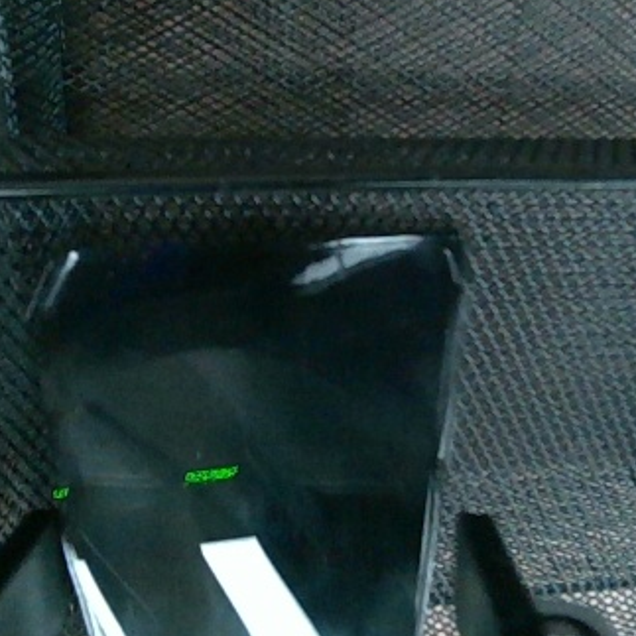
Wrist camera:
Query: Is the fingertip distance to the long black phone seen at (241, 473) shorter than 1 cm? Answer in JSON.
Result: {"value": false}
